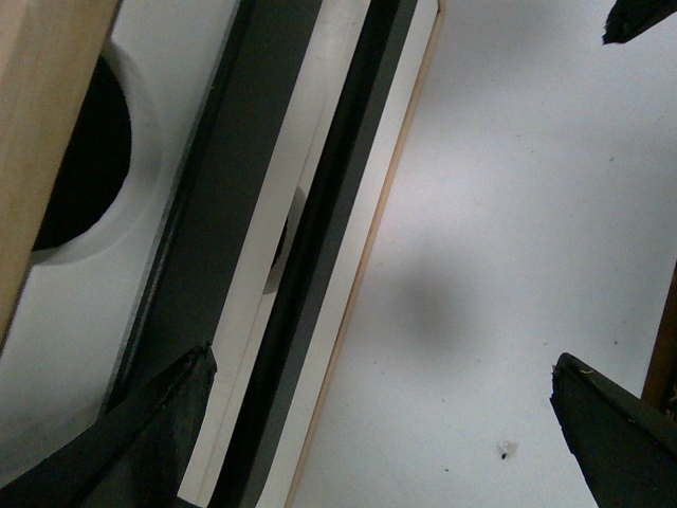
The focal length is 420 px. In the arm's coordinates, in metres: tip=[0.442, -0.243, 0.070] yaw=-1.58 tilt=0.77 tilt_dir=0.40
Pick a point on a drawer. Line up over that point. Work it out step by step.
Drawer: pixel (175, 64)
Spot straight below the gripper: (441, 340)
Offset right in the picture: about -0.032 m
Offset up in the picture: about 0.057 m
Picture right, in the arm's axes = (cos(yaw), sin(yaw)) = (cos(-1.58), sin(-1.58)) = (-0.009, -1.000)
Picture up, in the arm's axes = (-sin(yaw), cos(yaw)) = (1.000, -0.009)
Move = offset right * picture right + offset up * picture up = -0.032 * (-0.009, -1.000) + 0.057 * (1.000, -0.009) = (0.057, 0.031) m
New position = tip + move = (0.442, -0.243) + (0.057, 0.031) = (0.499, -0.212) m
Distance to move = sqrt(0.057^2 + 0.031^2) = 0.065 m
Already lined up (within 0.02 m)? 0.065 >= 0.02, so no
